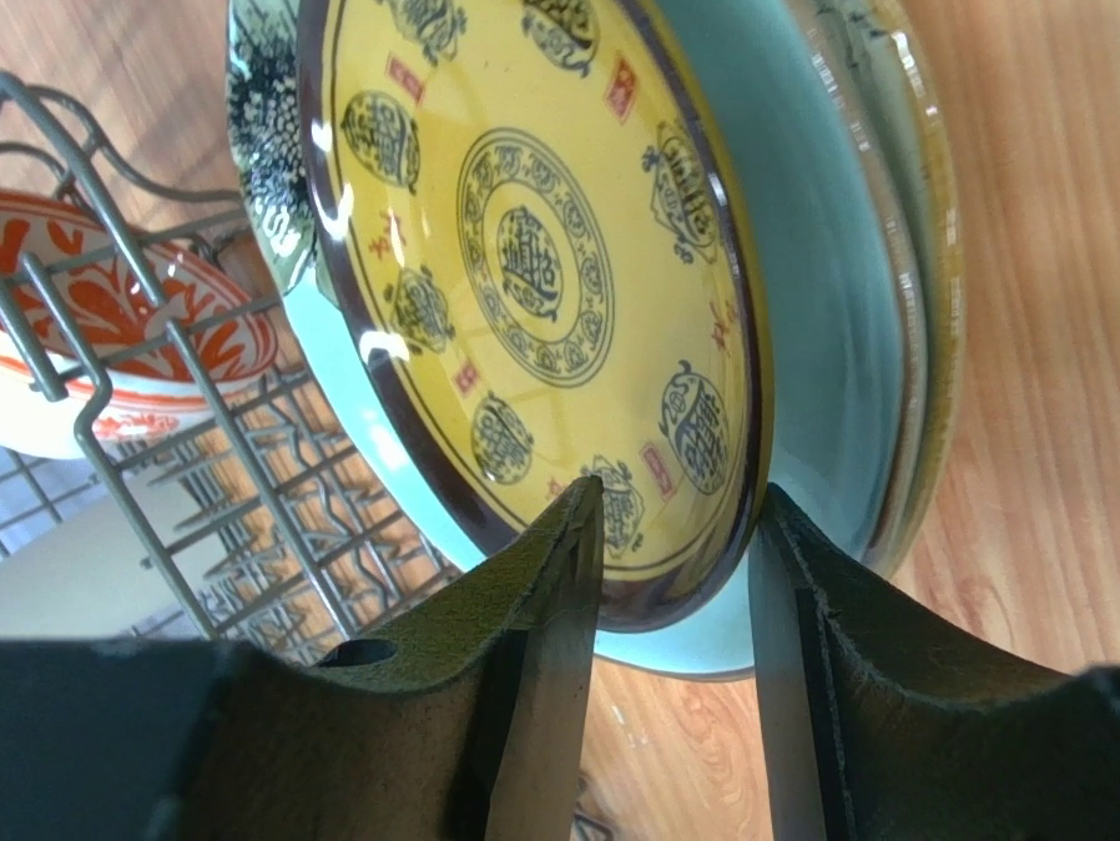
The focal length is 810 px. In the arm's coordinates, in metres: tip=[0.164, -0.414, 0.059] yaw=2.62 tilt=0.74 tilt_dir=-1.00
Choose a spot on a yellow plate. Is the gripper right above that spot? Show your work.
Yellow plate: at (544, 262)
Going straight down, the gripper lands at: (720, 469)
Gap right in the image ≈ -0.058 m
Gap up in the image ≈ 0.024 m
Image right, in the arm's axes = (cos(yaw), sin(yaw)) = (cos(2.62), sin(2.62)) = (-0.867, 0.498)
Image up, in the arm's axes = (-sin(yaw), cos(yaw)) = (-0.498, -0.867)
Move = gap right × image right + gap up × image up = -0.058 × (-0.867, 0.498) + 0.024 × (-0.498, -0.867) = (0.038, -0.050) m
Target = tip + move = (0.164, -0.414) + (0.038, -0.050) = (0.202, -0.464) m
Length of the move = √(0.038² + (-0.050)²) = 0.063 m
Lined up (within 0.02 m)? 0.063 ≥ 0.02, so no
